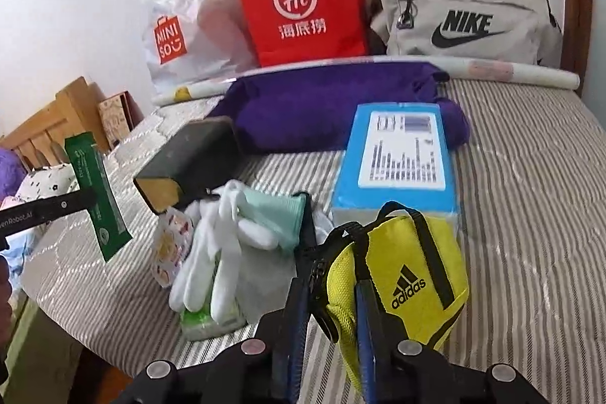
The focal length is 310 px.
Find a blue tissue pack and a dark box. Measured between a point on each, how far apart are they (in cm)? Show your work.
Blue tissue pack: at (398, 164), depth ≈ 23.3 cm
Dark box: at (190, 164), depth ≈ 29.2 cm
Difference across the image ≈ 19.7 cm
Depth difference = 29.2 − 23.3 = 5.9 cm
Total distance = √(difference across the image² + depth difference²) = √(19.7² + 5.9²) = 20.6 cm
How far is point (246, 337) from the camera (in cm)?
21.7
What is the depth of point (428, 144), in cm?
24.7
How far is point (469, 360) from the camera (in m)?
0.176
